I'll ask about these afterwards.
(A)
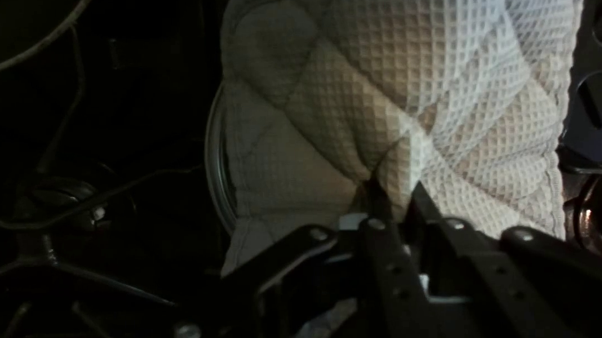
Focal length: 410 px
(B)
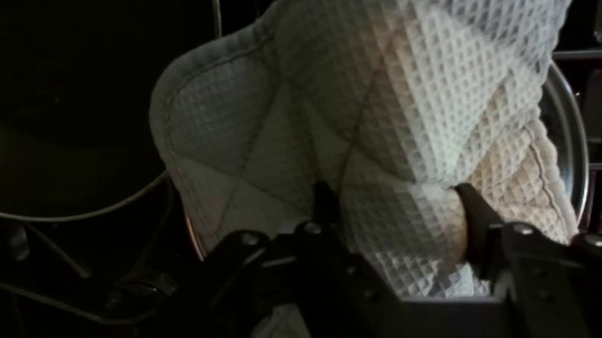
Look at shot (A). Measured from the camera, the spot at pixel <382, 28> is 0.146 m away.
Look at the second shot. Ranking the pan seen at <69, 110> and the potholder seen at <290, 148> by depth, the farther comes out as the pan.
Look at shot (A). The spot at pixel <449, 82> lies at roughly 0.152 m from the camera.
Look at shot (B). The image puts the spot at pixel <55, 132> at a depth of 0.250 m.
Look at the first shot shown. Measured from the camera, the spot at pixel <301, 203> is 0.165 m away.
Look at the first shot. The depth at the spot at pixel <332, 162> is 0.163 m.
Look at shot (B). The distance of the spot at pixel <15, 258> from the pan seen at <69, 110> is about 0.140 m.
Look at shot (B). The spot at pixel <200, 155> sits 0.166 m from the camera.
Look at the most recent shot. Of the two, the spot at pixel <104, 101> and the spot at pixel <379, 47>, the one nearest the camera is the spot at pixel <379, 47>.
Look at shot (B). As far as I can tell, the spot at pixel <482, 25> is 0.121 m from the camera.
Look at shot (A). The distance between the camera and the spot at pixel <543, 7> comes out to 0.151 m.
